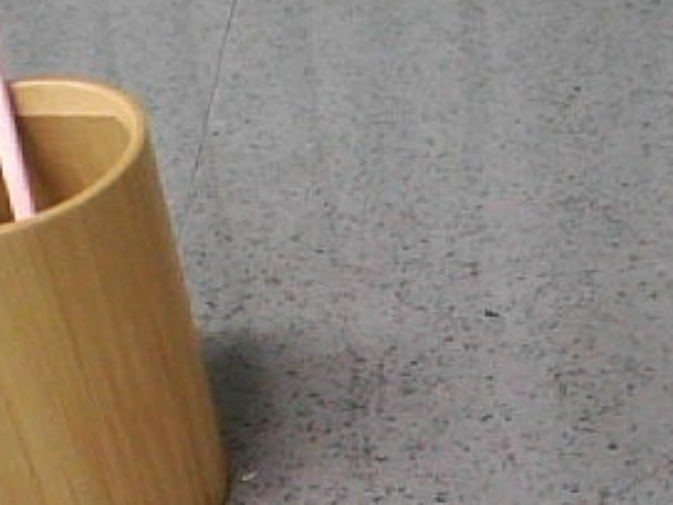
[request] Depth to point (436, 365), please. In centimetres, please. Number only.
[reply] 42.0
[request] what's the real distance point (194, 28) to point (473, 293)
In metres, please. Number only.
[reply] 0.287
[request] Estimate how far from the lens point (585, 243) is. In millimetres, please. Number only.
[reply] 465
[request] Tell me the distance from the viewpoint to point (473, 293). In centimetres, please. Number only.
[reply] 45.0
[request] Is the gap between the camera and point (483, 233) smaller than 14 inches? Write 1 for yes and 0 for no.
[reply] 0
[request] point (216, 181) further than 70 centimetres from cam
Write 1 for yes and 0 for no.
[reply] 0
